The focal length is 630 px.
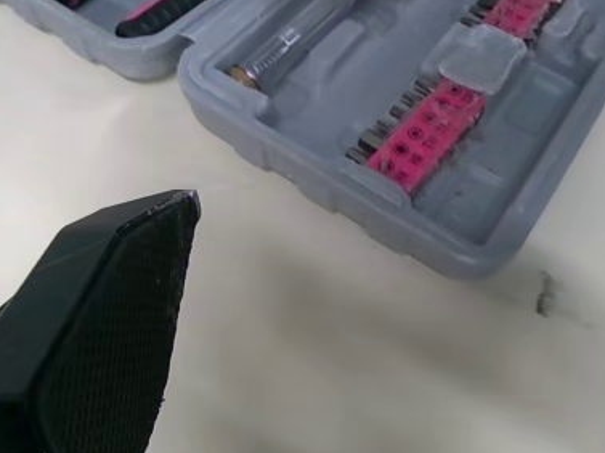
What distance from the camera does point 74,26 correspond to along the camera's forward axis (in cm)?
21.0

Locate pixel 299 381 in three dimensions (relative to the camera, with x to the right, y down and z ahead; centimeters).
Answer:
(0.0, 4.0, 16.9)

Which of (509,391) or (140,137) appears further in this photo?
(140,137)

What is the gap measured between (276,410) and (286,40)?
121 millimetres

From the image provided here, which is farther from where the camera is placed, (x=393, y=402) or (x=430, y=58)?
(x=430, y=58)

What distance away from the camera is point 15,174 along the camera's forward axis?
7.80 inches

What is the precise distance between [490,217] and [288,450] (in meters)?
0.09

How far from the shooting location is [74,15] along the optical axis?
211 mm

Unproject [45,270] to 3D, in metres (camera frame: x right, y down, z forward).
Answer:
(-0.028, 0.005, 0.073)

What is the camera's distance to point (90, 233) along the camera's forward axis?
0.08 meters

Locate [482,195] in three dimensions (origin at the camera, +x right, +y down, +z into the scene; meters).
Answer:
(0.055, -0.010, 0.191)

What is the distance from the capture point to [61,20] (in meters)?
0.21

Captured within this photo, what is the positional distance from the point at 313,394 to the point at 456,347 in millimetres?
41

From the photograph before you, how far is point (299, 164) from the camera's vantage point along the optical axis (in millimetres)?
184

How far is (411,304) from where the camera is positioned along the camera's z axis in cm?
18.0

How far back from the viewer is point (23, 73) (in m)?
0.22

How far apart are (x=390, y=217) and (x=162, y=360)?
3.90 inches

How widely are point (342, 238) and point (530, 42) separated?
0.10 meters

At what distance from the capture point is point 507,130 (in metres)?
0.20

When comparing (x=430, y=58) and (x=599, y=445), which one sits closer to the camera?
(x=599, y=445)

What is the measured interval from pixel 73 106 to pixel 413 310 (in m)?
0.13
